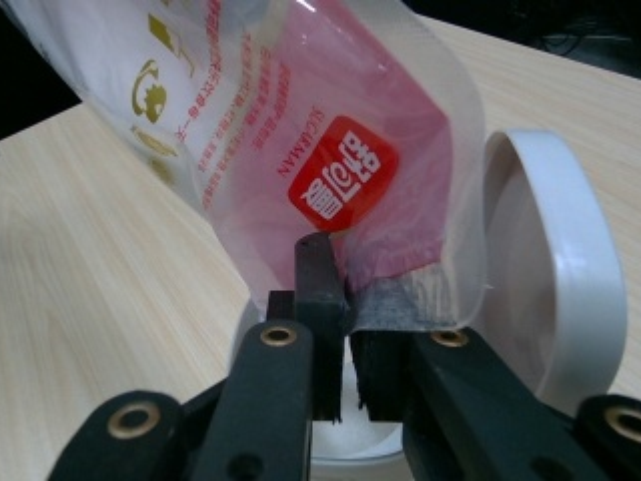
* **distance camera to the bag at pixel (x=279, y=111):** 4 inches
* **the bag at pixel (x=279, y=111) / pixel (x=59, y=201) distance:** 15 inches
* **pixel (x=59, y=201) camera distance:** 16 inches
